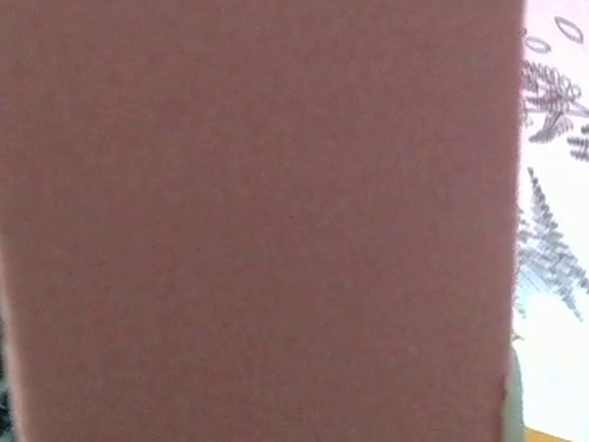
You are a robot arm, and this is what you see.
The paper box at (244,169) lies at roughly 4.7 centimeters from the camera.
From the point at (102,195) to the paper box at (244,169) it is 1.0 centimeters.
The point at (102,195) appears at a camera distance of 4.6 centimeters.
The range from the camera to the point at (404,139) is 4.8 centimeters.
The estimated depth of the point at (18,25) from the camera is 4.3 centimeters.
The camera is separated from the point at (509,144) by 4.9 centimeters.
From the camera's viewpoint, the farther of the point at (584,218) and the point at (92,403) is the point at (584,218).
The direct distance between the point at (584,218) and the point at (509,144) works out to 9.6 centimeters.
